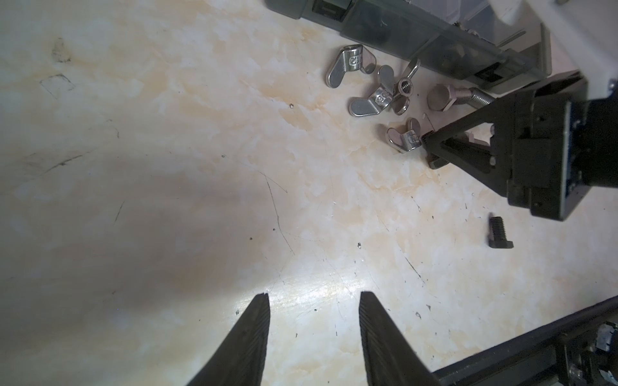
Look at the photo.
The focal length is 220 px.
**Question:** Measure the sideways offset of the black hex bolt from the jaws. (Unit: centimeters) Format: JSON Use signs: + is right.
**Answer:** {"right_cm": 21}

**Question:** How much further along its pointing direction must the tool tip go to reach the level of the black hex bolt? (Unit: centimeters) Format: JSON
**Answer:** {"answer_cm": 12}

